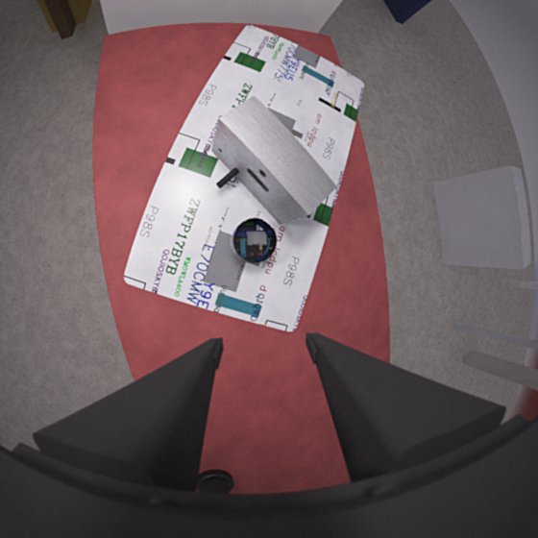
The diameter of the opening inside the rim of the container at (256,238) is 7.1 cm.
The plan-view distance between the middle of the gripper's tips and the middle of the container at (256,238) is 9.5 cm.
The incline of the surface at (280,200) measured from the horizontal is 90 deg.
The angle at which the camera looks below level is 72 deg.
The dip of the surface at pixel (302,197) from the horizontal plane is 1 deg.
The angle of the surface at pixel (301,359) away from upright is 90 deg.
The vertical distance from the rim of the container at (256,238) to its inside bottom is 4.3 cm.
